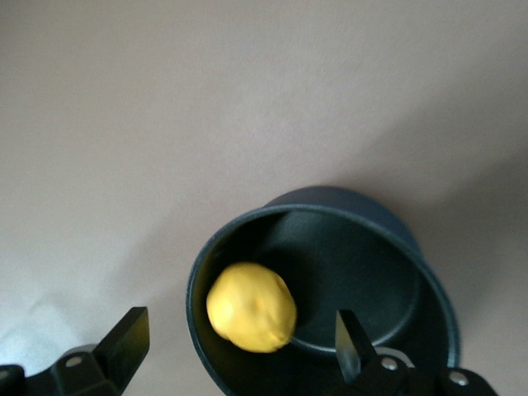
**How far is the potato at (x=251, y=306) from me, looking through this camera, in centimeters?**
22.7 cm

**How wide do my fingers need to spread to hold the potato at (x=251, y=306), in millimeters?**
70 mm

